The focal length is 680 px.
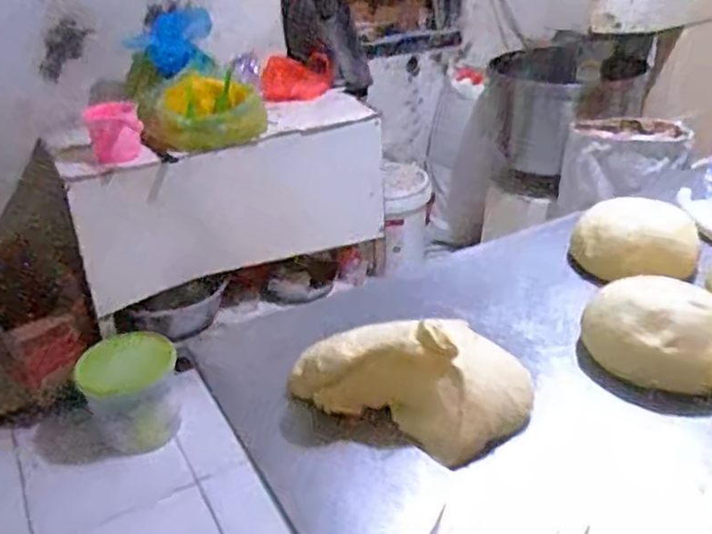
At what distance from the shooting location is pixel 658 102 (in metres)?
2.01

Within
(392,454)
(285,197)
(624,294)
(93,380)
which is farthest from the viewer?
(285,197)

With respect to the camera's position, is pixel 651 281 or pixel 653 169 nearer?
pixel 651 281

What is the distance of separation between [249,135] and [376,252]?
0.59 m

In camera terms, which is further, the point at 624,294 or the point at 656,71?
the point at 656,71

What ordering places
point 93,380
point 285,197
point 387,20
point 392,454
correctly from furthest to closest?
point 387,20, point 285,197, point 93,380, point 392,454

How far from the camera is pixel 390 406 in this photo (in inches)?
26.64

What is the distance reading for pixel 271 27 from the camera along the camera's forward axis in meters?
2.08

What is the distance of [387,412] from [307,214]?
1.36 m

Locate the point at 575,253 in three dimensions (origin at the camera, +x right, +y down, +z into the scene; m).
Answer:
(0.291, -0.017, 0.904)

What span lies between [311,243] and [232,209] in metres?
0.27

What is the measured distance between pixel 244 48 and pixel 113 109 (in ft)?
1.55

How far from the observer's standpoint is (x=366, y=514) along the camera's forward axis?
58.8 centimetres

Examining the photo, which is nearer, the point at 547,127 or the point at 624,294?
the point at 624,294

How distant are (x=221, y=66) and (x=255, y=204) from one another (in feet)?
1.38

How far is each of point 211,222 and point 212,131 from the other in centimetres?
25.2

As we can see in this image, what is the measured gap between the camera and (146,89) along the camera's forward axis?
1850 millimetres

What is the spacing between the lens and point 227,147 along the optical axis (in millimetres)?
1834

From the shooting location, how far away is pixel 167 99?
1.74 metres

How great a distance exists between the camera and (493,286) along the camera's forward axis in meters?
0.90

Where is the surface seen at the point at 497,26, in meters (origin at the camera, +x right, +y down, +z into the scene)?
(0.505, -0.858, 2.427)

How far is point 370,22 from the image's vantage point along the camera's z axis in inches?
89.05

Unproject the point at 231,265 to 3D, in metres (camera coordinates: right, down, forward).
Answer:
(-0.364, -0.004, 1.964)
